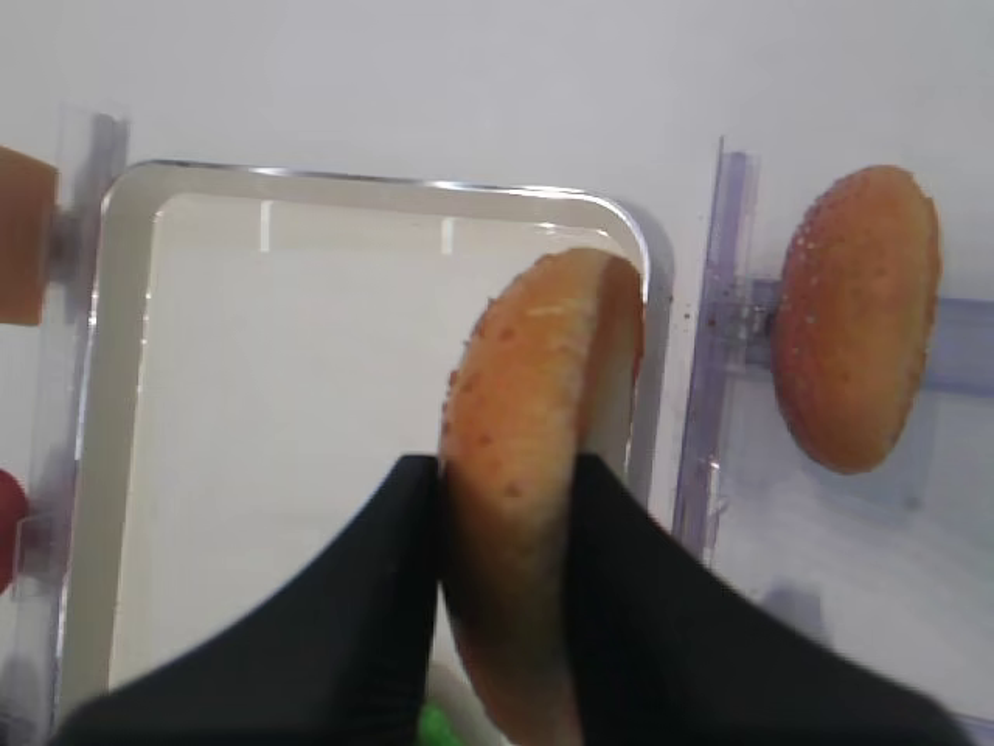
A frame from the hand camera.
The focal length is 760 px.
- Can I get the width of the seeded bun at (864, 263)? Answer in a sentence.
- In reality, the seeded bun at (864, 263) is 4.2cm wide.
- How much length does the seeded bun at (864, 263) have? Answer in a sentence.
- The estimate for the length of the seeded bun at (864, 263) is 8.8cm.
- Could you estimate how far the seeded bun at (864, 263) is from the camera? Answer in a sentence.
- The camera depth at the seeded bun at (864, 263) is 20.3cm.
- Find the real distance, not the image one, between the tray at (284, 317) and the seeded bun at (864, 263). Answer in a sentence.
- distance from the tray at (284, 317) to the seeded bun at (864, 263) is roughly 24.6cm
